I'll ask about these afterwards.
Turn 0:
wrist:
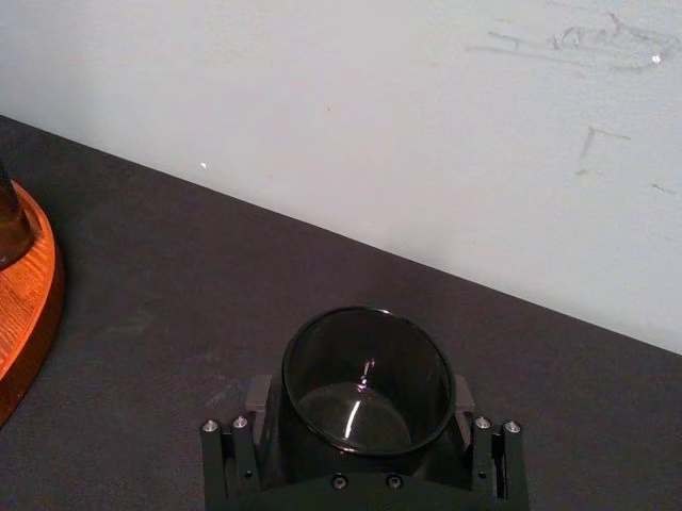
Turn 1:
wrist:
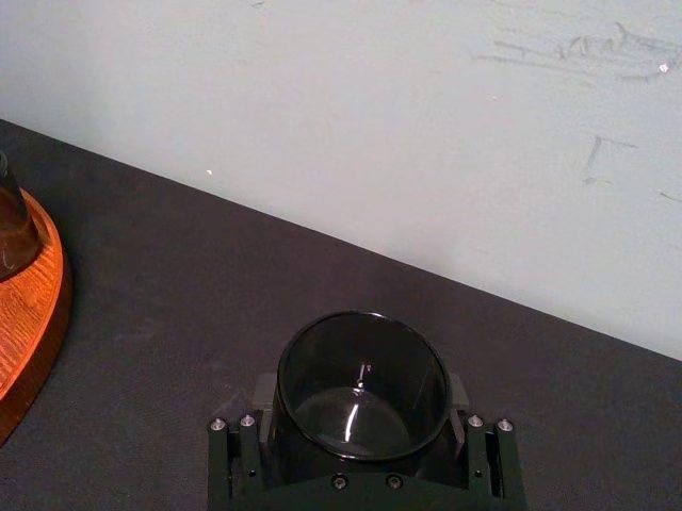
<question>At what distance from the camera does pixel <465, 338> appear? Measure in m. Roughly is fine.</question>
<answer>Depth: 0.27 m.</answer>
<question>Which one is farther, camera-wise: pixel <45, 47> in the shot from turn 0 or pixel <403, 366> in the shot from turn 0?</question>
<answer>Pixel <45, 47> in the shot from turn 0, it's more distant.</answer>
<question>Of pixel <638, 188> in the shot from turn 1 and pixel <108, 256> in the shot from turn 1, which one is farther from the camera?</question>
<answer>Pixel <108, 256> in the shot from turn 1, by depth.</answer>
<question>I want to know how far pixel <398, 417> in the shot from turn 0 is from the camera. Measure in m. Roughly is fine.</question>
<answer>Roughly 0.19 m from the viewpoint.</answer>
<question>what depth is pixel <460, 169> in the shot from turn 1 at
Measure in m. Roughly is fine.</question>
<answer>I'd say 0.27 m.</answer>
